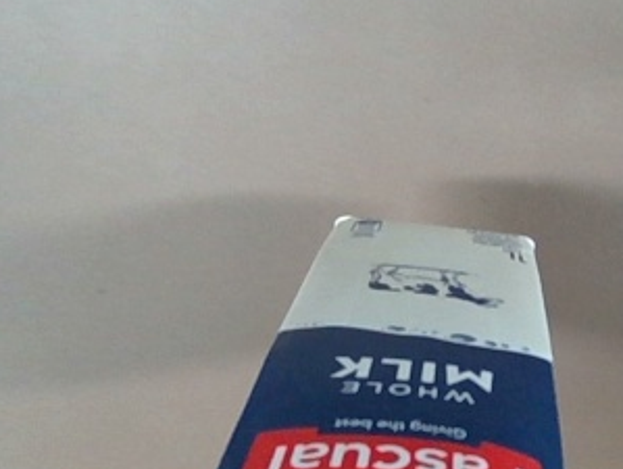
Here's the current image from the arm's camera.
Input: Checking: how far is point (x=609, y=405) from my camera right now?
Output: I'd estimate 438 millimeters.
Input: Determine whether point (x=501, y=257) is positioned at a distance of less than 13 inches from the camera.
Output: Yes
